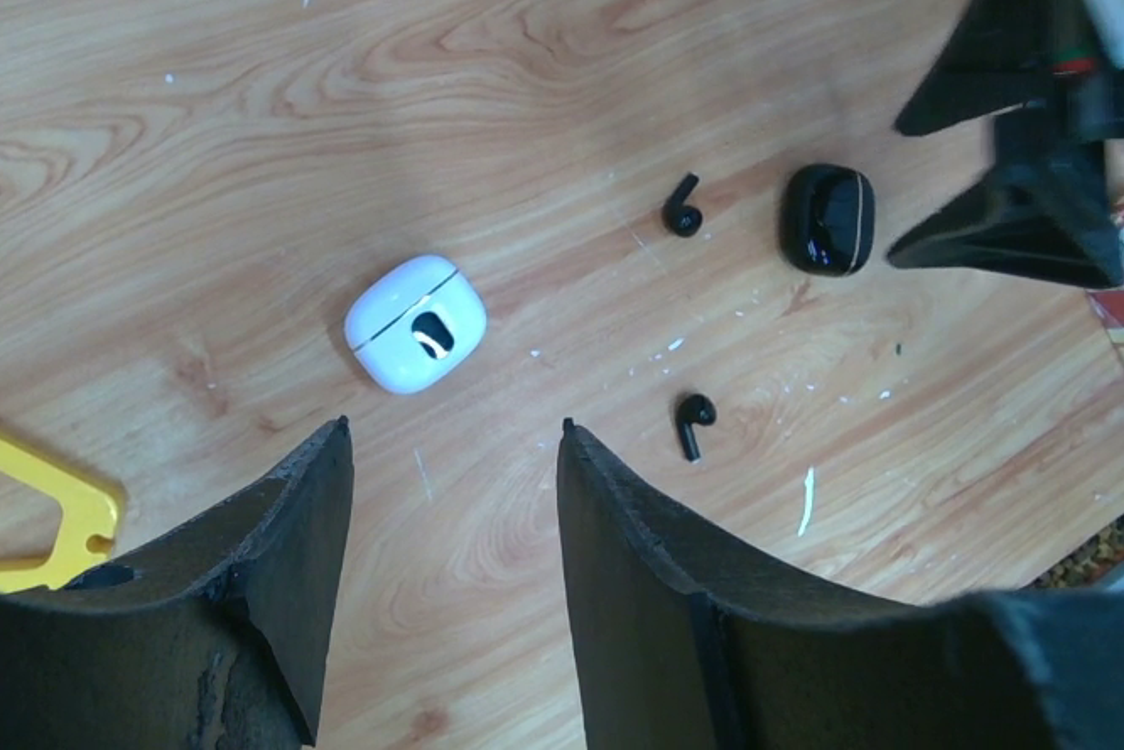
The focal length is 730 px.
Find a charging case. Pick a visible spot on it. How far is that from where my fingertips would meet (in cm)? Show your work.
Where the fingertips would meet: pixel (455, 437), depth ≈ 14.9 cm
Charging case: pixel (416, 323), depth ≈ 28.1 cm
Ahead = object depth − fingertip depth = 28.1 − 14.9 = 13.2 cm
Right of the fingertips ≈ -1.6 cm
Down from the fingertips ≈ -2.8 cm
Straight-line distance = √(ahead² + right² + down²) = √(13.2² + (-1.6)² + (-2.8)²) = 13.6 cm
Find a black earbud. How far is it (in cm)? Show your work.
Position in the image: (694, 411)
Edge pixels: (683, 448), (703, 396)
Apparent size = √((703 − 683)² + (448 − 396)²) = 56 px
True size ≈ 2.6 cm
Distance from the camera = focal length × true size / apparent size = 730 × 2.6 / 56 = 33.9 cm
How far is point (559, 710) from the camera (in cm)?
32.2
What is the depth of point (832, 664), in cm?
4.6
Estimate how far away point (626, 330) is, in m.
0.334
